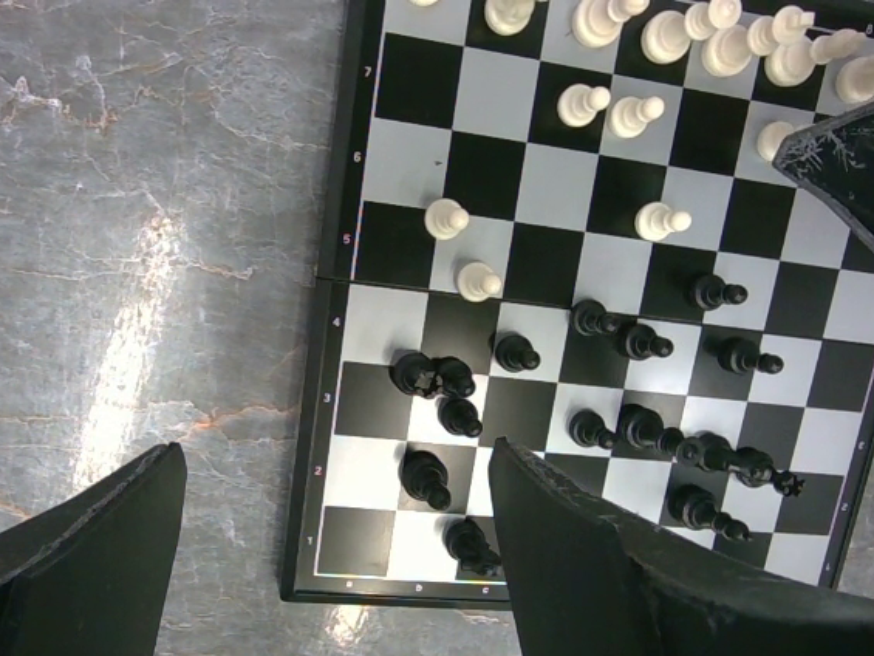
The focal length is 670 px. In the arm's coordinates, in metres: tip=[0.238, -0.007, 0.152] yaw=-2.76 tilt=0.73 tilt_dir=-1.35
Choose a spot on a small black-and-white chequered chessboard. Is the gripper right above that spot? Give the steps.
Small black-and-white chequered chessboard: at (450, 132)
Where the gripper would land: (293, 363)
Offset right in the picture ≈ 0.063 m
Offset up in the picture ≈ 0.094 m
Picture right, in the arm's axes = (cos(yaw), sin(yaw)) = (cos(-2.76), sin(-2.76)) = (-0.928, -0.372)
Picture up, in the arm's axes = (-sin(yaw), cos(yaw)) = (0.372, -0.928)
Move = offset right × picture right + offset up × picture up = 0.063 × (-0.928, -0.372) + 0.094 × (0.372, -0.928) = (-0.023, -0.111) m
Goal = tip + move = (0.238, -0.007) + (-0.023, -0.111) = (0.215, -0.118) m
Distance to move = √((-0.023)² + (-0.111)²) = 0.113 m
Lined up (within 0.02 m)? 0.113 ≥ 0.02, so no
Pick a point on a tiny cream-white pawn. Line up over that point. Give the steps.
Tiny cream-white pawn: at (659, 220)
Where the gripper would land: (293, 363)
Offset right in the picture ≈ 0.153 m
Offset up in the picture ≈ 0.061 m
Picture right, in the arm's axes = (cos(yaw), sin(yaw)) = (cos(-2.76), sin(-2.76)) = (-0.928, -0.372)
Picture up, in the arm's axes = (-sin(yaw), cos(yaw)) = (0.372, -0.928)
Move = offset right × picture right + offset up × picture up = 0.153 × (-0.928, -0.372) + 0.061 × (0.372, -0.928) = (-0.119, -0.114) m
Goal = tip + move = (0.238, -0.007) + (-0.119, -0.114) = (0.119, -0.121) m
Distance to move = √((-0.119)² + (-0.114)²) = 0.165 m
Already lined up (within 0.02 m)? 0.165 ≥ 0.02, so no
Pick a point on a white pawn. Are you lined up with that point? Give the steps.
White pawn: at (582, 99)
Where the gripper would land: (293, 363)
Offset right in the picture ≈ 0.111 m
Offset up in the picture ≈ 0.105 m
Picture right, in the arm's axes = (cos(yaw), sin(yaw)) = (cos(-2.76), sin(-2.76)) = (-0.928, -0.372)
Picture up, in the arm's axes = (-sin(yaw), cos(yaw)) = (0.372, -0.928)
Move = offset right × picture right + offset up × picture up = 0.111 × (-0.928, -0.372) + 0.105 × (0.372, -0.928) = (-0.064, -0.139) m
Goal = tip + move = (0.238, -0.007) + (-0.064, -0.139) = (0.174, -0.146) m
Distance to move = √((-0.064)² + (-0.139)²) = 0.153 m
Lined up (within 0.02 m)? 0.153 ≥ 0.02, so no
